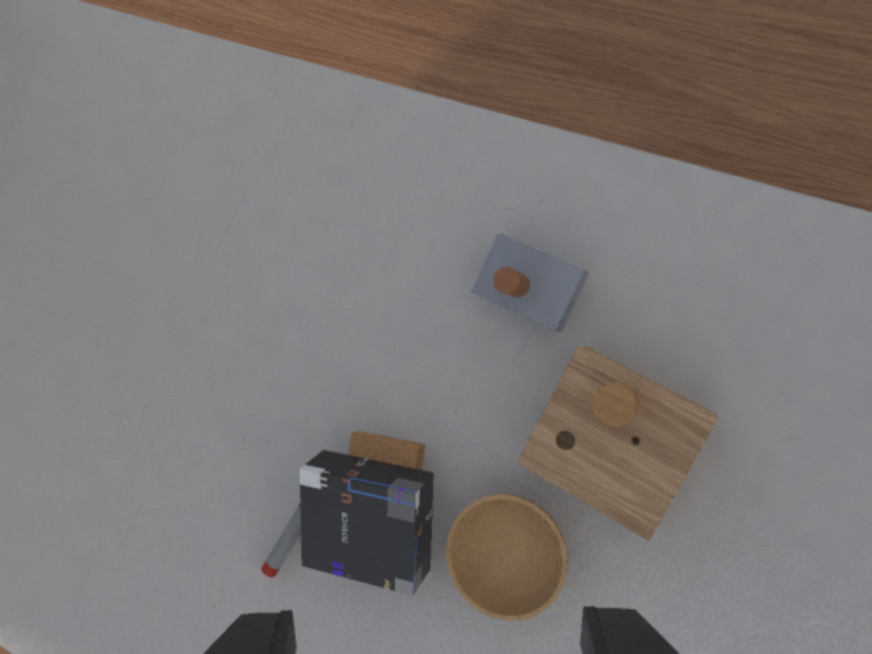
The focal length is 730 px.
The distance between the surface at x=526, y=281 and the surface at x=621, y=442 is 118 millimetres.
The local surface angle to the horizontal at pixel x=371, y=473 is 73 degrees.
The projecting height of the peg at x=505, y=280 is 33 millimetres.
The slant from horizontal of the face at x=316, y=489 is 17 degrees.
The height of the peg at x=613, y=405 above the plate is 27 millimetres.
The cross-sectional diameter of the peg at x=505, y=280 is 17 millimetres.
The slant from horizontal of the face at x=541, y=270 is 0 degrees.
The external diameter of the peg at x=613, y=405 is 25 millimetres.
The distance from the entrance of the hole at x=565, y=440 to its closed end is 13 millimetres.
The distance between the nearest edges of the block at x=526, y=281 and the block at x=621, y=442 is 20 millimetres.
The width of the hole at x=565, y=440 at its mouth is 12 millimetres.
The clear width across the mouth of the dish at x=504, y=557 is 76 millimetres.
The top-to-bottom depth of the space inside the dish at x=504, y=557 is 20 millimetres.
